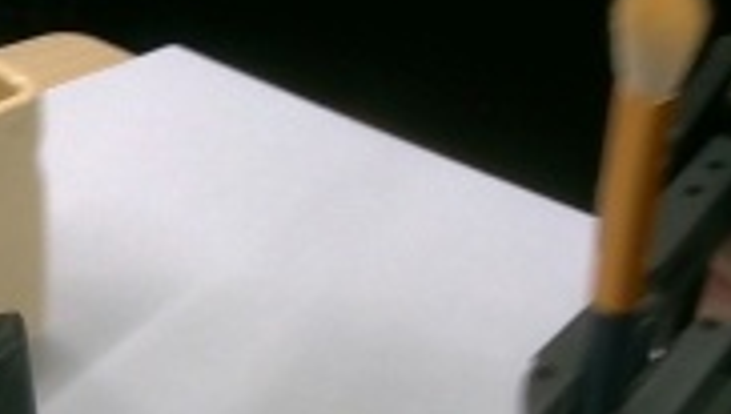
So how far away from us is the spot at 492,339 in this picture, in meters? 0.409 m
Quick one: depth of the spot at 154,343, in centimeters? 36.2 cm
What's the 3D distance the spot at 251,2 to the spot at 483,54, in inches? 12.4 in
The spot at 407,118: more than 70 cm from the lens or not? Yes
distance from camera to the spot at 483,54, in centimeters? 94.1 cm
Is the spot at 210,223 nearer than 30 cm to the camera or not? No
